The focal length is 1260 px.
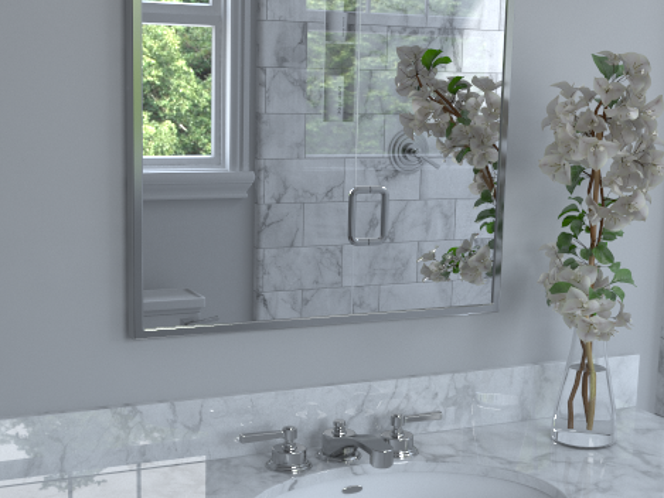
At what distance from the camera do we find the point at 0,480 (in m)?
1.99

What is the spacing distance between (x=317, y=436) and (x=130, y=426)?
0.34 metres

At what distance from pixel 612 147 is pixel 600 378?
18.3 inches

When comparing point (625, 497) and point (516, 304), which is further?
point (516, 304)

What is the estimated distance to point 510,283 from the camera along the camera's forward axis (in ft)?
7.74

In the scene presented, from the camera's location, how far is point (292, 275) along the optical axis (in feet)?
7.02

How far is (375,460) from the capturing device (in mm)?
2003

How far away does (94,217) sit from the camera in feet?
6.59

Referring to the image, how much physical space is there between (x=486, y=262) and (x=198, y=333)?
559 millimetres

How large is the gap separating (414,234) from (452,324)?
21 cm

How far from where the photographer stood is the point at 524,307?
238 cm

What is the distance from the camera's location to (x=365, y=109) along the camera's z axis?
2.15m

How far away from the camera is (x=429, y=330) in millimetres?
2300

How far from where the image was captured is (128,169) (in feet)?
6.61

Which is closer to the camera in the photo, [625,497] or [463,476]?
[625,497]

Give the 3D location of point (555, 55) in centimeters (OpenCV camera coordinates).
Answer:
(42, -36, 233)

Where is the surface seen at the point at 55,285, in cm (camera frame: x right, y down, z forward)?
(-43, 6, 200)

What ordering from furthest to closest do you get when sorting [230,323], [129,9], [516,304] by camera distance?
[516,304] > [230,323] > [129,9]

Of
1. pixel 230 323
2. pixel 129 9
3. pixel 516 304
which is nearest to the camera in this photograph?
pixel 129 9

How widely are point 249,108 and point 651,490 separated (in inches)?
35.7

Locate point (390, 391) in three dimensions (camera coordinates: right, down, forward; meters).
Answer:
(0.11, 0.26, 2.26)

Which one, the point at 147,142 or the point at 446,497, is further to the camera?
the point at 446,497

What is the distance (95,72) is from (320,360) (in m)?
0.63
